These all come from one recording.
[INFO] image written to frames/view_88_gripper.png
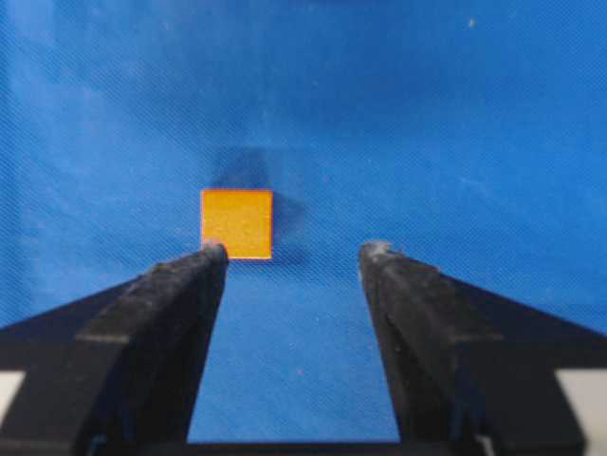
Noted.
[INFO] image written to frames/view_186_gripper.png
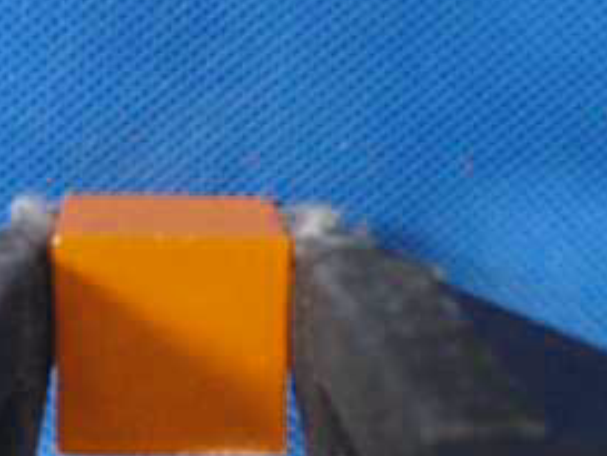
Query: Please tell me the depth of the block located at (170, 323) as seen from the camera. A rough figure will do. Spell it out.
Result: Fifteen centimetres.
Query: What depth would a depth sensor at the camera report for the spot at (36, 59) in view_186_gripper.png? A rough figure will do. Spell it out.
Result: Seventeen centimetres.
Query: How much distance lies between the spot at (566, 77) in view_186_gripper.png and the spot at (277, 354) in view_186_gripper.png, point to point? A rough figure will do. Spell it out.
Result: Five centimetres.
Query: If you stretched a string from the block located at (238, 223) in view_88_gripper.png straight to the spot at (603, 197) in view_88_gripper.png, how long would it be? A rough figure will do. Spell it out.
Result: Fifteen centimetres.
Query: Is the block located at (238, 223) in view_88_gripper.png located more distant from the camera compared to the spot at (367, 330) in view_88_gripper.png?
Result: Nope.
